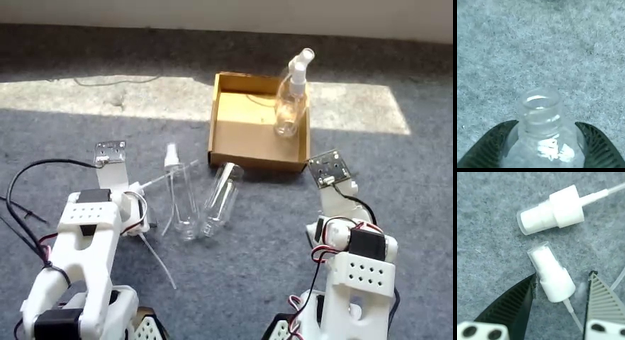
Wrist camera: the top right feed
Input: Looking at this photo, what's the depth of point (497, 60)? Give it in cm. Digits only.
Output: 16.6
Input: In this picture, how far from the camera is point (514, 78)? Give it in cm. Digits only.
Output: 16.8
Input: What's the depth of point (547, 79) in this frame? Give it in cm. Digits only.
Output: 17.2
Input: What's the depth of point (583, 25) in this frame? Give it in cm. Digits only.
Output: 17.1
Input: So how far away from us is point (614, 6) in this picture? Give it in cm. Digits only.
Output: 17.3
Input: Tell me how far into the scene point (592, 114) sits, measured from the camera. Give it in cm. Digits only.
Output: 17.8
Input: does point (460, 124) exceed 29 cm in distance from the camera
Answer yes or no.
Output: No
